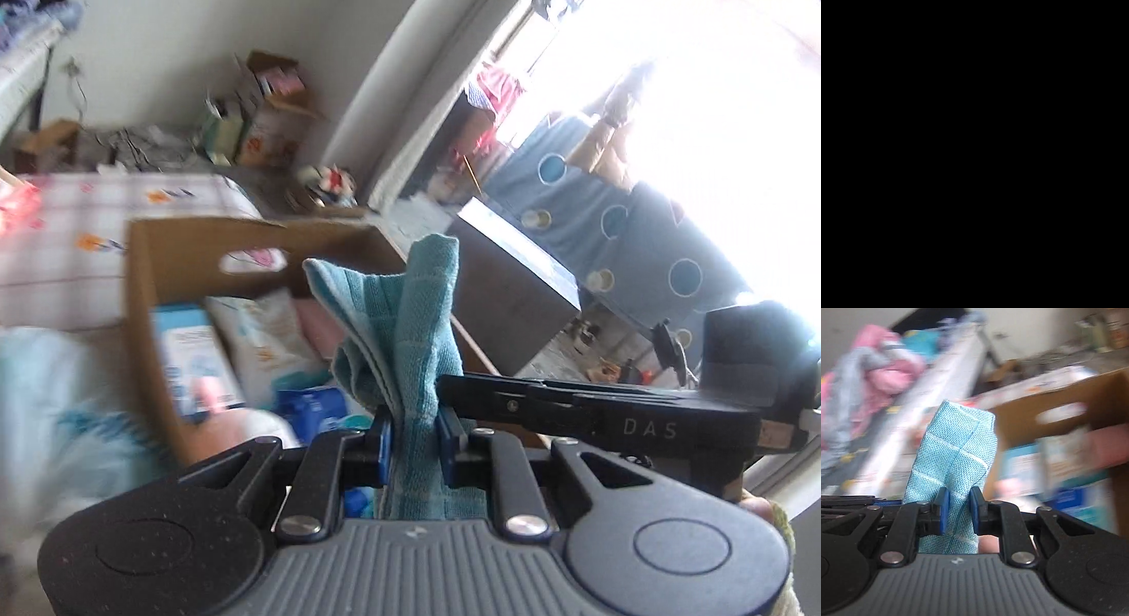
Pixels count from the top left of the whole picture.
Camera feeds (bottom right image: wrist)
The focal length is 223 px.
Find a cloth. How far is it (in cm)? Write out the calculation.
Pixel: (954, 455)
Endpoints: (911, 472), (983, 485)
Apparent span = √((983 - 911)² + (485 - 472)²) = 73 px
Actual span ≈ 4.9 cm
Depth = focal length · actual span / apparent span = 223 · 4.9 / 73 = 15.0 cm
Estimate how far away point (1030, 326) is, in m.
1.69
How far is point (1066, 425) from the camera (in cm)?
38.2
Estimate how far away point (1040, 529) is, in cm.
8.0
